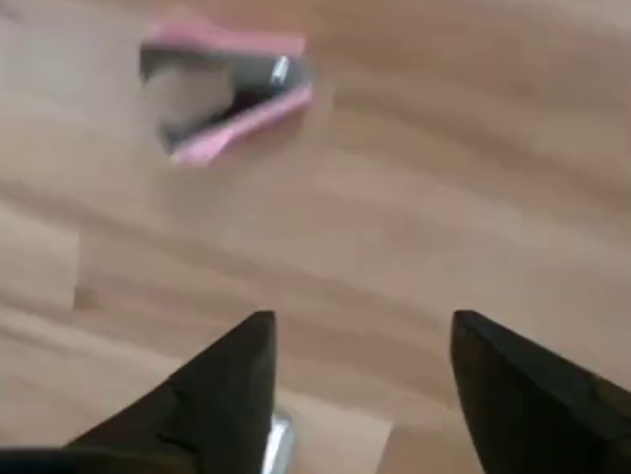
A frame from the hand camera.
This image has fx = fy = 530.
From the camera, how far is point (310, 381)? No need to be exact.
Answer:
Approximately 21 centimetres.
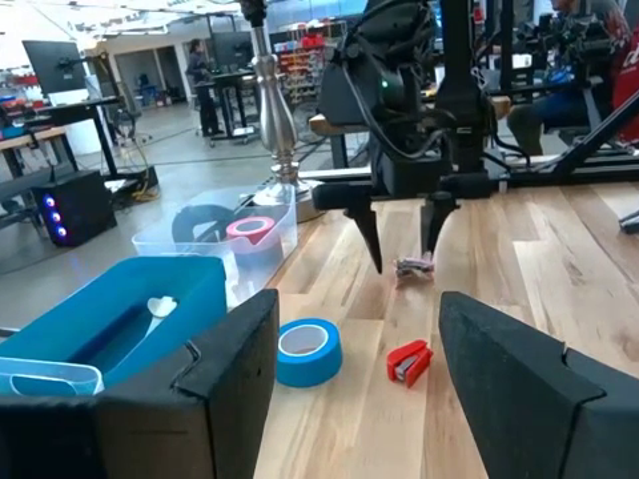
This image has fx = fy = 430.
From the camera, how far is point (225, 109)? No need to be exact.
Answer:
Approximately 558 centimetres.
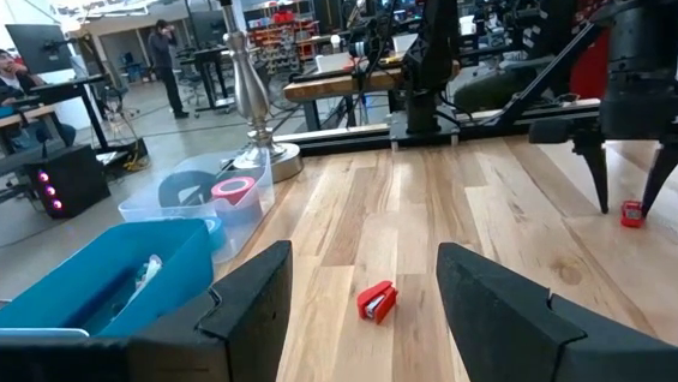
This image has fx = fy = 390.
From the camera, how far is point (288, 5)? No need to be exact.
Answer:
Approximately 422 centimetres.
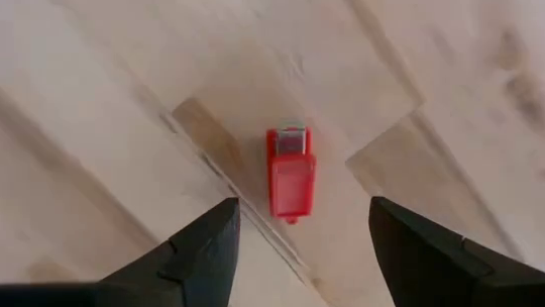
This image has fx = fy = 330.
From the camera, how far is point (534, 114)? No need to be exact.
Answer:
Approximately 14 centimetres.
